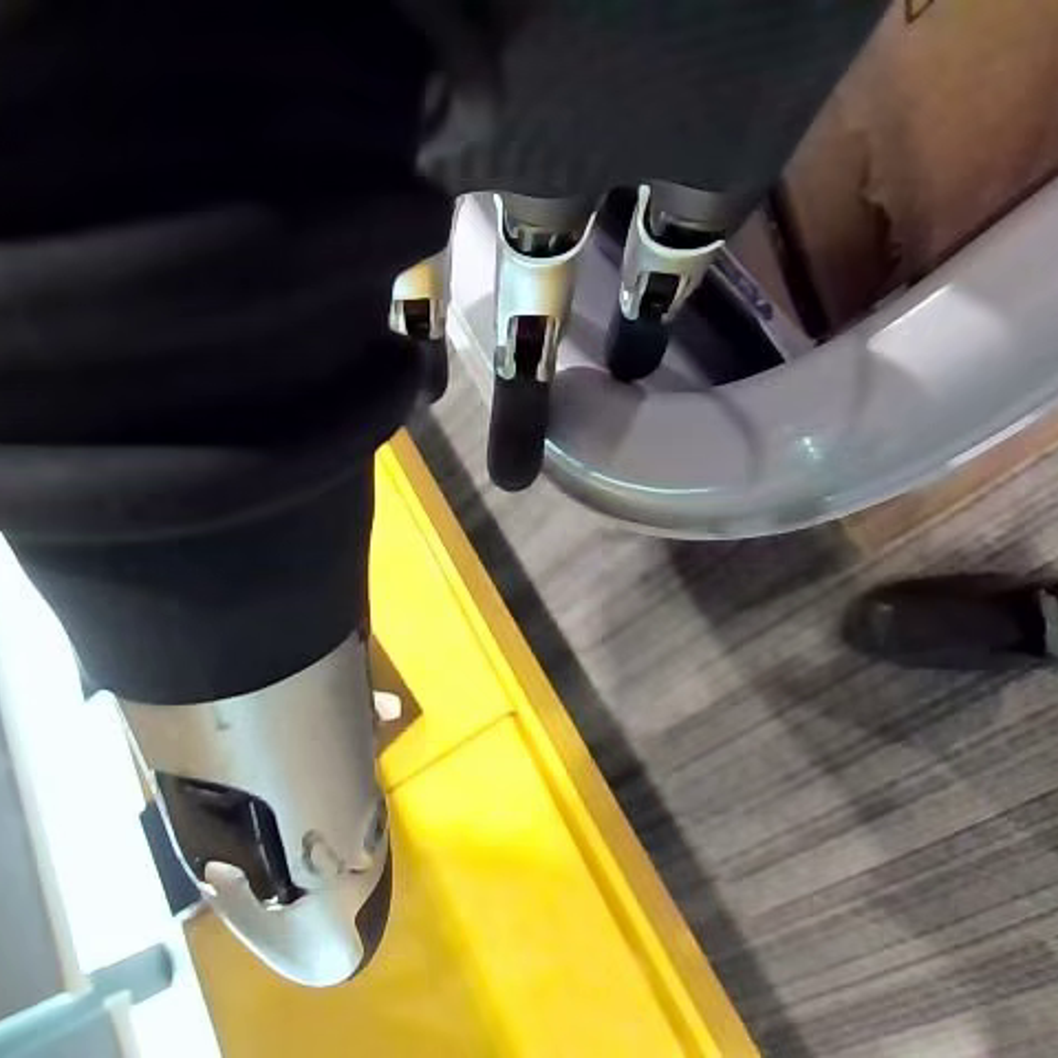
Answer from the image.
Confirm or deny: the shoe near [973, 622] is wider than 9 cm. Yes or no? no
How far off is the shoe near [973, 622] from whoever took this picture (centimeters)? 49.3 cm.
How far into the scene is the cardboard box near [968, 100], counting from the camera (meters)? Maybe 0.082 m.
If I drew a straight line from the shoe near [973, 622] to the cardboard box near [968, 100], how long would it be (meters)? Roughly 0.535 m.
